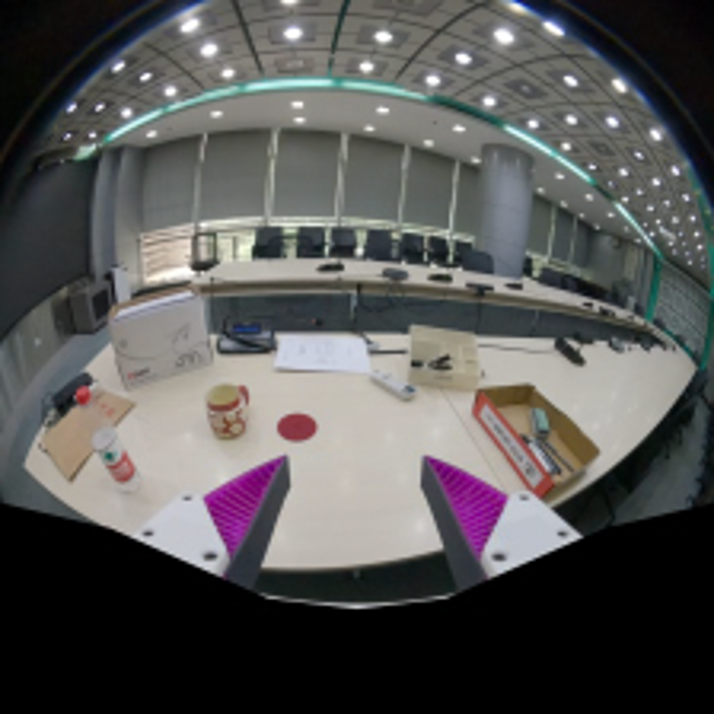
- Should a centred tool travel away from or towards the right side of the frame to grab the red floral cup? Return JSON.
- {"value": "away from"}
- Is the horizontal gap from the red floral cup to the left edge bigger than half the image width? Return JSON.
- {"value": "no"}
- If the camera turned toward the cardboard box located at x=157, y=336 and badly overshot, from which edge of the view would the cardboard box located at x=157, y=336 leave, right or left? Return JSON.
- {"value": "right"}
